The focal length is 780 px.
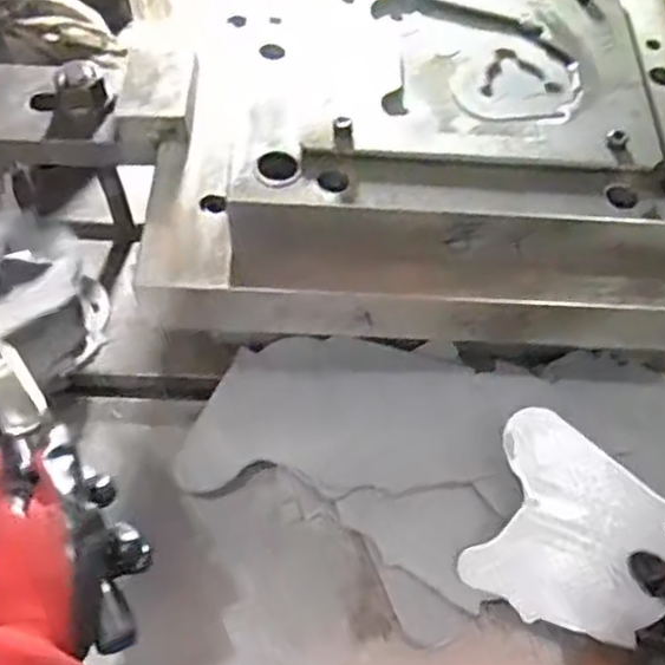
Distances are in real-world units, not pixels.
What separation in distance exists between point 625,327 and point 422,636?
25.0 centimetres

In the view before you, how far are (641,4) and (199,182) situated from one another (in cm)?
37.2

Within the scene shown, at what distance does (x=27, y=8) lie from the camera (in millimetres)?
726

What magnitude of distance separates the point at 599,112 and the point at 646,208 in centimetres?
8.0

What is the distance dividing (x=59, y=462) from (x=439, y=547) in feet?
0.89

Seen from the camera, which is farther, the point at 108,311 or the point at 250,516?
the point at 108,311

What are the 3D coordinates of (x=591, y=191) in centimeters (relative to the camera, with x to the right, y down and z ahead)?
(16.7, -9.0, 50.6)

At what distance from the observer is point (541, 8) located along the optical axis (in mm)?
594

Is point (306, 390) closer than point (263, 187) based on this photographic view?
No

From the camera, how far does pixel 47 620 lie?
1.166ft

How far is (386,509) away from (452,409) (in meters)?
0.11

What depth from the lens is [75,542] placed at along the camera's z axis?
0.37m

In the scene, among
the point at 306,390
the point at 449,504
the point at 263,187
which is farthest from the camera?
the point at 306,390

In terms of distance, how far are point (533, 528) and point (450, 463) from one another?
9.9 cm

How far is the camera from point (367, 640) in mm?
532

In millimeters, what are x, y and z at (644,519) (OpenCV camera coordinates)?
(207, 124, 510)

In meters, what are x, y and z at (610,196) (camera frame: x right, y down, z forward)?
(0.179, -0.087, 0.506)

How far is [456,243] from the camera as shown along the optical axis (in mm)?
518

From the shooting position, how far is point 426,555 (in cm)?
54.3

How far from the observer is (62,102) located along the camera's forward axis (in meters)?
0.58

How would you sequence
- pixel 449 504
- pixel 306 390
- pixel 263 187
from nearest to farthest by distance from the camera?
pixel 263 187
pixel 449 504
pixel 306 390

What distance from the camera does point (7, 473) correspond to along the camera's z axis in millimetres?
414
